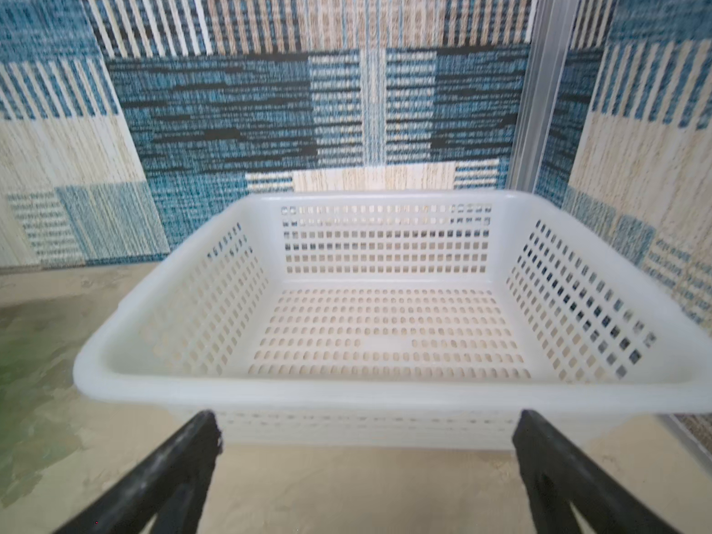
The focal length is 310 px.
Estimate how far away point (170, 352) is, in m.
0.22
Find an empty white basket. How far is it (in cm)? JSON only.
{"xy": [407, 389], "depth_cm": 14.4}
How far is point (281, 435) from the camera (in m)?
0.21
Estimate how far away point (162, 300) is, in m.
0.22
